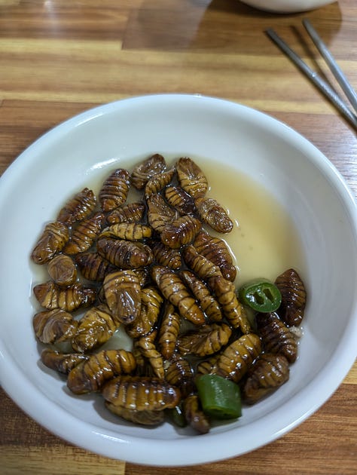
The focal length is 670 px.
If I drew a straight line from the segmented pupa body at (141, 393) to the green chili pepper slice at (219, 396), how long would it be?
1.1 inches

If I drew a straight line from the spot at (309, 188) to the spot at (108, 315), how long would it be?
4.2 inches

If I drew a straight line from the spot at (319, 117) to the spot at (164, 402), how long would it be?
7.1 inches

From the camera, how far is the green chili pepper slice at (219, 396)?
9.2 inches

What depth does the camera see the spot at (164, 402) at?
9.1 inches

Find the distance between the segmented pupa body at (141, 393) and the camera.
9.1 inches

